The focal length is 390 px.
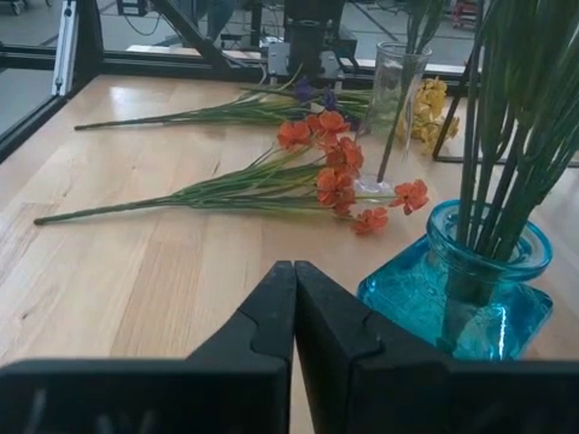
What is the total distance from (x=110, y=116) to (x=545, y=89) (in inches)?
19.06

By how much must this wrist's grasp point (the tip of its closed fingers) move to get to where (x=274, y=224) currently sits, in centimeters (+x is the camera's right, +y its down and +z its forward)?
(-1.6, -1.1, 24.6)

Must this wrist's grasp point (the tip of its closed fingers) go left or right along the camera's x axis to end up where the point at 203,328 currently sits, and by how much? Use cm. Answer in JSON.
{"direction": "left", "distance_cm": 6.0}

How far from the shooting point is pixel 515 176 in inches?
6.28

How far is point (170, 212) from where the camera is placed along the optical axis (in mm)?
351

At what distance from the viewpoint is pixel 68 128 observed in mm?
458

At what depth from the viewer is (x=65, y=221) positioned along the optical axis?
12.78 inches

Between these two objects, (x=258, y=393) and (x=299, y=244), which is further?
(x=299, y=244)

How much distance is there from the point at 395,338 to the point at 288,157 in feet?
1.11

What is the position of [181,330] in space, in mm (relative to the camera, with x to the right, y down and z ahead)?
(-72, 75, 255)

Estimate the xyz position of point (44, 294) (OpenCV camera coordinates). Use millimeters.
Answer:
(-172, 55, 262)

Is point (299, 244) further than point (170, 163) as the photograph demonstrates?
No

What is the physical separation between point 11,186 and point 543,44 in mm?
413

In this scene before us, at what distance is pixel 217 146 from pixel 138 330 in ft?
0.86

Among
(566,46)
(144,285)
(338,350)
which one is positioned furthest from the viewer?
(144,285)

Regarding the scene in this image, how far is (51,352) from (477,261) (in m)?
0.24

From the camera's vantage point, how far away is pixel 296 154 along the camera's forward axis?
39.7 centimetres

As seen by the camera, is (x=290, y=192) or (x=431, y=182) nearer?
(x=290, y=192)

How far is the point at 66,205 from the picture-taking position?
1.119 ft

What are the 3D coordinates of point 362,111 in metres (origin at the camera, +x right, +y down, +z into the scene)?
(0.096, -0.142, 0.536)

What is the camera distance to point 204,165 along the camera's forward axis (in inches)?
16.62

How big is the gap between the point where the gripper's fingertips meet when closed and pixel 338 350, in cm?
4.3

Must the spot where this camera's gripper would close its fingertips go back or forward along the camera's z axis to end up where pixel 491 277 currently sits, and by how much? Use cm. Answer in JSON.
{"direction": "forward", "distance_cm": 4.6}

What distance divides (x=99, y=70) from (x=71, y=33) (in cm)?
7.7

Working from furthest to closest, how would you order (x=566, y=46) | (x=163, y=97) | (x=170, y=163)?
(x=163, y=97)
(x=170, y=163)
(x=566, y=46)

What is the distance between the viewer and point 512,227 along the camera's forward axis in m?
0.16

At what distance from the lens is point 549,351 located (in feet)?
0.93
